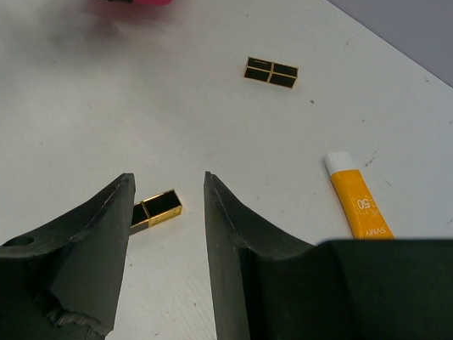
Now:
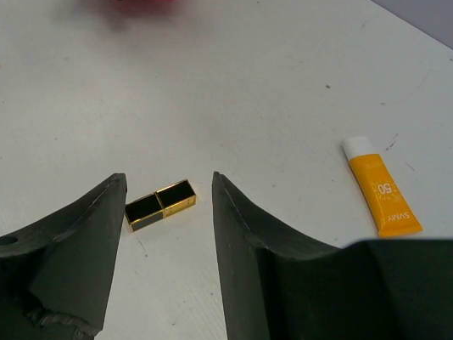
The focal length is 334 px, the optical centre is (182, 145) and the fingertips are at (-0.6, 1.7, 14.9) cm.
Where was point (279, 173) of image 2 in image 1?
[264, 186]
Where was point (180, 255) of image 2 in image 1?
[164, 265]
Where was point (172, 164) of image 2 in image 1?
[159, 173]
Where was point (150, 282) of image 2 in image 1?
[134, 292]
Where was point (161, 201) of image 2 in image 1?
[147, 211]
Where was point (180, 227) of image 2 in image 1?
[165, 237]
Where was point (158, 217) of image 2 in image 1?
[144, 227]
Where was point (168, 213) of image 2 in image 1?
[153, 223]
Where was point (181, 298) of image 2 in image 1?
[165, 309]
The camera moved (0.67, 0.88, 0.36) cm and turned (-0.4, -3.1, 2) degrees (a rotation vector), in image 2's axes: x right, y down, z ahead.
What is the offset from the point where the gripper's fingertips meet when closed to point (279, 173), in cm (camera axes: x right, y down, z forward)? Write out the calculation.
In image 1: (264, 186)
Lens distortion: small
Without the rotation = (264, 186) rotated by (0.4, 3.1, -2) degrees = (285, 181)
Parallax in y = 181 - 173 = 8 px, too small to triangulate
Depth ≈ 38.1 cm
Right of the camera = (x - centre x) × depth / focal length = (279 - 182) × 38.1 / 334 = 11.1 cm
Down from the camera = (y - centre y) × depth / focal length = (173 - 145) × 38.1 / 334 = 3.2 cm
Offset = (right, down, depth) - fingertips = (11.1, 3.2, 38.1) - (-0.6, 1.7, 14.9) = (11.7, 1.5, 23.2) cm
Between the fingers? no
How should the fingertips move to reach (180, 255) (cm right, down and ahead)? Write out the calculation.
In image 1: (164, 265)
Lens distortion: small
Without the rotation = (164, 265) rotated by (0.4, 3.1, -2) degrees = (186, 262)
Parallax in y = 262 - 255 = 7 px, too small to triangulate
Depth ≈ 33.0 cm
Right of the camera = (x - centre x) × depth / focal length = (180 - 182) × 33.0 / 334 = -0.2 cm
Down from the camera = (y - centre y) × depth / focal length = (255 - 145) × 33.0 / 334 = 10.9 cm
Offset = (right, down, depth) - fingertips = (-0.2, 10.9, 33.0) - (-0.6, 1.7, 14.9) = (0.4, 9.2, 18.1) cm
Between the fingers? no
